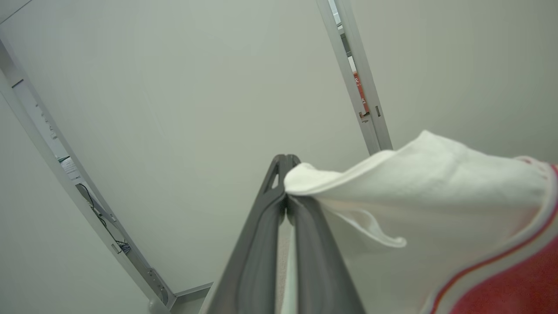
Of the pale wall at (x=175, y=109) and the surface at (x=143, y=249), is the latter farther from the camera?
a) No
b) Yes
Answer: b
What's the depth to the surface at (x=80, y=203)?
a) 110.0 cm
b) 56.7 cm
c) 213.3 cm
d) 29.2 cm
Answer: b
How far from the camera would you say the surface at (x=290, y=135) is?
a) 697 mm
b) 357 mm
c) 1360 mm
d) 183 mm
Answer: a
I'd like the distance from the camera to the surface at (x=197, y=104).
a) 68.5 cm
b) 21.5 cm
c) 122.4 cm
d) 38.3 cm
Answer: a
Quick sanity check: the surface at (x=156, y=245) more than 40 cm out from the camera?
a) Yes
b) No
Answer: a
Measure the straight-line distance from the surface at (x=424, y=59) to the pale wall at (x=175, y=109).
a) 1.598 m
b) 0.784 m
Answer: b
